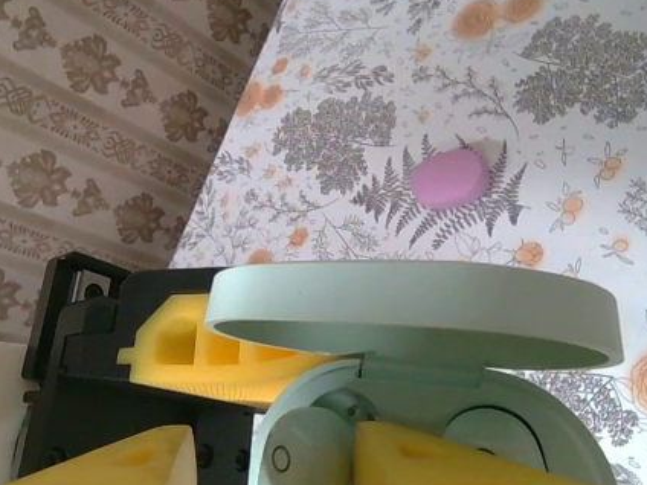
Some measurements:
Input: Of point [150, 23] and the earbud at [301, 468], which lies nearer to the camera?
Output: The earbud at [301, 468].
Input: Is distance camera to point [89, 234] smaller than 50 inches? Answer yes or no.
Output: Yes.
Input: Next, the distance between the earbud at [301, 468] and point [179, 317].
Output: 1.9 inches.
